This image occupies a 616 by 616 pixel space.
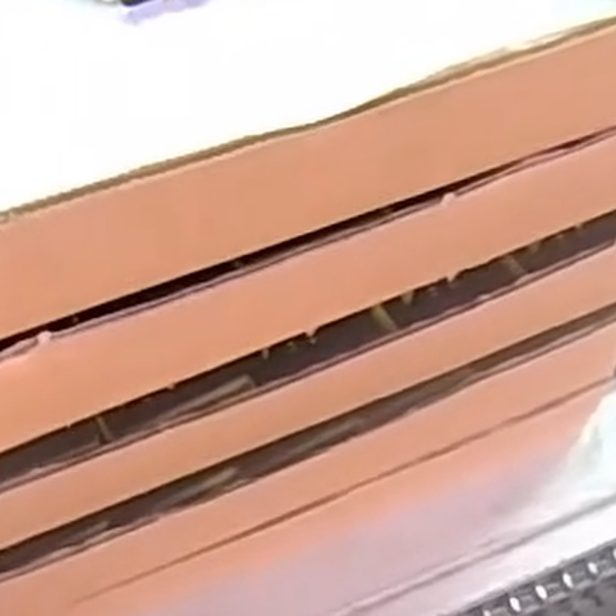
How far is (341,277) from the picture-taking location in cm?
27.6

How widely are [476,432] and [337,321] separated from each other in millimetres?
83

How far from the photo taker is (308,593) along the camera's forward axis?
1.112 feet

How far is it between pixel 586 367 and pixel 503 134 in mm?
129

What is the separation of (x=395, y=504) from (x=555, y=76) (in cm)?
14.8

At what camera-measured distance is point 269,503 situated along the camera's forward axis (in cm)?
31.7

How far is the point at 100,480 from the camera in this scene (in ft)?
0.921

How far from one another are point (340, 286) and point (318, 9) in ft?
0.202

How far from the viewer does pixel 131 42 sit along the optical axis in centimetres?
25.7

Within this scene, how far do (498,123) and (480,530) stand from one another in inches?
6.19

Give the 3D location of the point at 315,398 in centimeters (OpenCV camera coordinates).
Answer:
(0.2, 2.2, 29.5)

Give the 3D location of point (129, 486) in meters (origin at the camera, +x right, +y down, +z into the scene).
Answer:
(-0.043, 0.043, 0.285)

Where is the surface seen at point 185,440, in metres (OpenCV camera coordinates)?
(-0.029, 0.032, 0.286)

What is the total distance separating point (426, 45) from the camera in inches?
10.08

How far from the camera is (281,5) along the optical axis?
0.267 metres

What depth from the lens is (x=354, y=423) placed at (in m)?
0.311

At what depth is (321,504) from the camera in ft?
1.065
